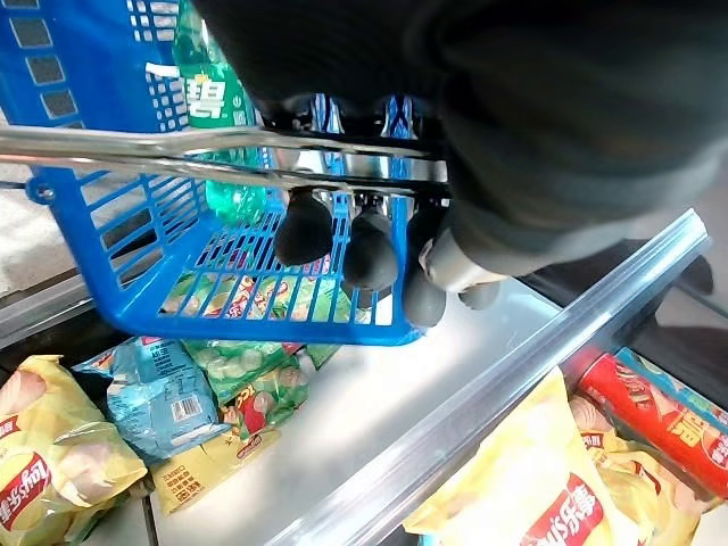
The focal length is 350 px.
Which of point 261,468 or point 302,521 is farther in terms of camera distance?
point 261,468

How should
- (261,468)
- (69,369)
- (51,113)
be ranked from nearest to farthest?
(51,113) < (69,369) < (261,468)

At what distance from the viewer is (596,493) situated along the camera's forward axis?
11.44 inches

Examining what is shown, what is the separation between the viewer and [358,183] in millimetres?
115

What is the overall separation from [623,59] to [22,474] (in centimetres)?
59.1

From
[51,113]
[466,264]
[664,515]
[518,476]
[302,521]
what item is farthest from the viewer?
[664,515]

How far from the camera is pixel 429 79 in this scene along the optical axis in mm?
66

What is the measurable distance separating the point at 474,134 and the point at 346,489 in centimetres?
27.3

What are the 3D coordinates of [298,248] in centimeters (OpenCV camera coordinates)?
(-2.4, -1.5, 11.8)

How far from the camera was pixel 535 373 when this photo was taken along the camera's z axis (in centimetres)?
33.6

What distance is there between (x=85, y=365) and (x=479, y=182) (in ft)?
1.96

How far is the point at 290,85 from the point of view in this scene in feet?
0.26

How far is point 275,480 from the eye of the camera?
568mm

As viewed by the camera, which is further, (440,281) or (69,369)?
(69,369)

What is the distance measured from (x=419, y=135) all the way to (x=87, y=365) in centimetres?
56.6

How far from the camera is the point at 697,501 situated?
0.40 metres

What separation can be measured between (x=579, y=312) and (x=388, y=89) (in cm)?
36.7

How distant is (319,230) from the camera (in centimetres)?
11.9

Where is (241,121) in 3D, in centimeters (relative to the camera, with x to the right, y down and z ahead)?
(-9.5, -12.7, 26.2)

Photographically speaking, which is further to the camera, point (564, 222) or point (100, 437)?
point (100, 437)

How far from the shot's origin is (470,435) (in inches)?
11.91

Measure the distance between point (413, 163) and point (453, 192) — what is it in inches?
1.59

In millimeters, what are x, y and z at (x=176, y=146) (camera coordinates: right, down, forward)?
(-55, -42, 101)
